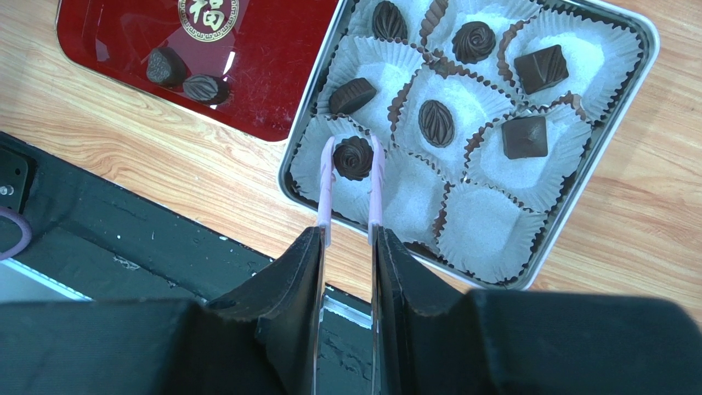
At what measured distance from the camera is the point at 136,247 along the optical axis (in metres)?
0.332

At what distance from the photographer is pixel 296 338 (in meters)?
0.085

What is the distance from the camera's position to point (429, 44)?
0.246 metres

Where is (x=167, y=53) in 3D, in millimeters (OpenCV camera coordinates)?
(-150, -120, 294)

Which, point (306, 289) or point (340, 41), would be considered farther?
point (340, 41)

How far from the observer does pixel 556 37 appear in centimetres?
23.2

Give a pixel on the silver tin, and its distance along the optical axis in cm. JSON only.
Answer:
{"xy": [641, 78], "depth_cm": 19.8}

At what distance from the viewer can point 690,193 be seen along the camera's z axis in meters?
0.248

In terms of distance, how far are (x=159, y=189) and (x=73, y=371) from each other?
0.329 meters

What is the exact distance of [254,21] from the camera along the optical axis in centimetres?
28.7

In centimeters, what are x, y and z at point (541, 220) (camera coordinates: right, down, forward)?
(13.0, 1.6, 23.4)

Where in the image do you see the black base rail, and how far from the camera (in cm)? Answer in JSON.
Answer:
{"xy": [124, 238], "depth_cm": 33.4}

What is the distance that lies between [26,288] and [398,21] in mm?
441

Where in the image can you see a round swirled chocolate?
[354,157]

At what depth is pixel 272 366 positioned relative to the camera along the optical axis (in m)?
0.061

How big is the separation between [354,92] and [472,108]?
85 mm

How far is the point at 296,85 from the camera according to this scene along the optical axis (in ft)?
0.941

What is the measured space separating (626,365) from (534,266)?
0.723 feet

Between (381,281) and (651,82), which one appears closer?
(381,281)

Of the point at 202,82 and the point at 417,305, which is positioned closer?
the point at 417,305
